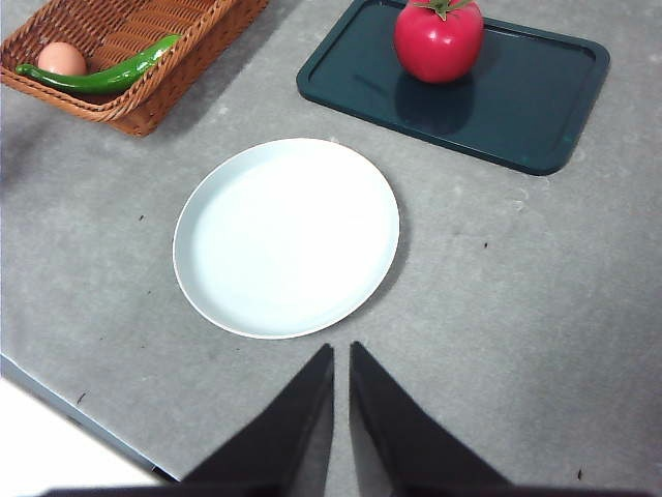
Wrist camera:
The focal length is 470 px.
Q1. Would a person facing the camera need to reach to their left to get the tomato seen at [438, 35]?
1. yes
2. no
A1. 1.

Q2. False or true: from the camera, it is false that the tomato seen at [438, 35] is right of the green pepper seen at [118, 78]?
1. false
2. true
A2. 1.

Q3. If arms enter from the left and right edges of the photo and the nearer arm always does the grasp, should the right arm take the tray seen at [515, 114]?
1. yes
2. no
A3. 1.

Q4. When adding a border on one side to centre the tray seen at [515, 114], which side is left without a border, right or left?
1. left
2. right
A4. 1.

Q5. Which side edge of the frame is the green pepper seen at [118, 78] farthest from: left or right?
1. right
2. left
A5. 1.

